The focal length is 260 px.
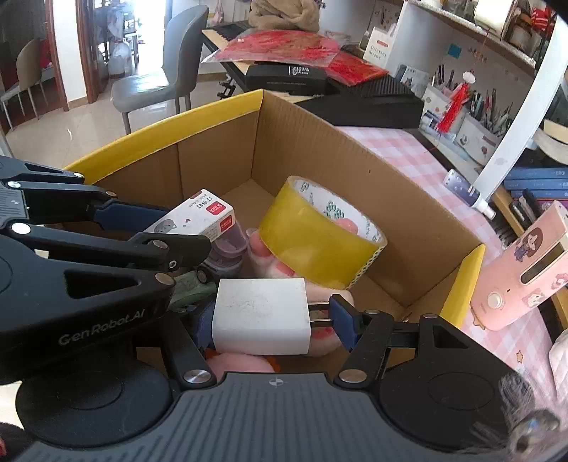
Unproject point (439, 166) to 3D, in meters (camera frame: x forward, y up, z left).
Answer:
(0.439, 0.137, -0.326)

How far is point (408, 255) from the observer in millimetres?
206

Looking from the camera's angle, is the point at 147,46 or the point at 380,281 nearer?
the point at 380,281

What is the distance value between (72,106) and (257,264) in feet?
9.624

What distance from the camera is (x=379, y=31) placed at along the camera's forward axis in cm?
56.8

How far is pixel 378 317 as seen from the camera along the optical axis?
0.090 metres

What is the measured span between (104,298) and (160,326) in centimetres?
2.5

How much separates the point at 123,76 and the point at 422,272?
3.362 m

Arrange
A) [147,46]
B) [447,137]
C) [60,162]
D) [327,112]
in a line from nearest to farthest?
1. [327,112]
2. [447,137]
3. [60,162]
4. [147,46]

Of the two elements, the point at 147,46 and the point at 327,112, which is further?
the point at 147,46

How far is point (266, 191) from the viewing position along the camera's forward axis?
309 millimetres

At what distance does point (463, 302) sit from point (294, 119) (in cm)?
20.0

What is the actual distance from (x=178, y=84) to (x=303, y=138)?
122.6cm

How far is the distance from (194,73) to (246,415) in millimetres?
1462

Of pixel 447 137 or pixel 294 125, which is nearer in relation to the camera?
pixel 294 125

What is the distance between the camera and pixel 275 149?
261 millimetres

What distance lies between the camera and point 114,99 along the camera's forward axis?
3.472ft

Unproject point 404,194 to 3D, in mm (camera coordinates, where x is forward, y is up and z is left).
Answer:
(185, 32, -99)

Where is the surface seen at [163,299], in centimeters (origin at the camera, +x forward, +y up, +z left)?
(8.3, -2.1, 3.8)

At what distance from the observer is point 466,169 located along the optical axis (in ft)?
1.543

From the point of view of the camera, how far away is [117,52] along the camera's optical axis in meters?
2.099

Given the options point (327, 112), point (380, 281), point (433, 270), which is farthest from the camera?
point (327, 112)

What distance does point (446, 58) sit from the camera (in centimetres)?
55.3
